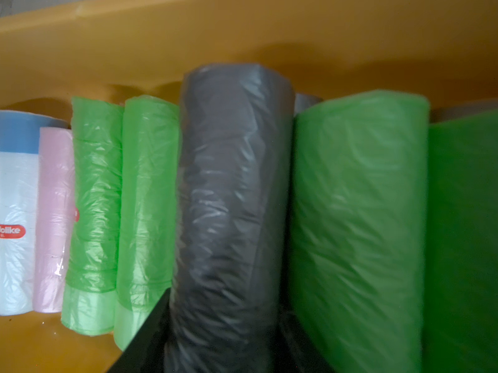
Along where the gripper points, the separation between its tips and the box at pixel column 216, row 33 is 6.3 cm.
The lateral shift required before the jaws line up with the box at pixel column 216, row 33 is 0.3 cm left.
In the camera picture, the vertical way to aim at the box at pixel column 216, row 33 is up.
